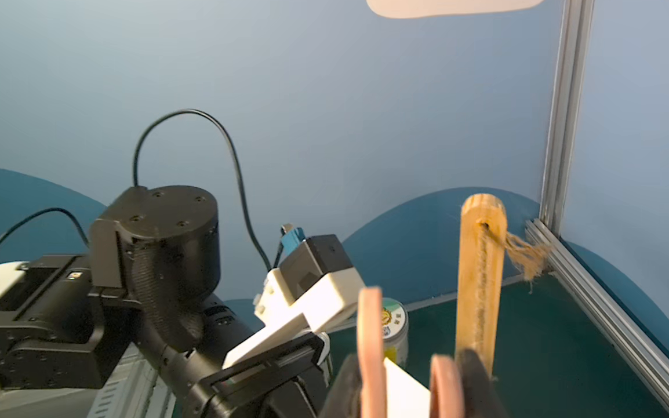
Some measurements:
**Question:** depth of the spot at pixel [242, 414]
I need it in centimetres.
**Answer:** about 23.4 centimetres

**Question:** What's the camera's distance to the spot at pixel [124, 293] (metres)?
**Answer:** about 0.270 metres

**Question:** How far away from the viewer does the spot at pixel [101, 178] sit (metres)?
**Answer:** about 0.649 metres

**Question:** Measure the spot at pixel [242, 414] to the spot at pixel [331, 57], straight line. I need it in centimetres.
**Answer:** about 47.3 centimetres

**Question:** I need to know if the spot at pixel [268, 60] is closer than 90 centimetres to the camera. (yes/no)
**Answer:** yes

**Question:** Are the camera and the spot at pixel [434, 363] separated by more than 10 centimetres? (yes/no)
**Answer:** no

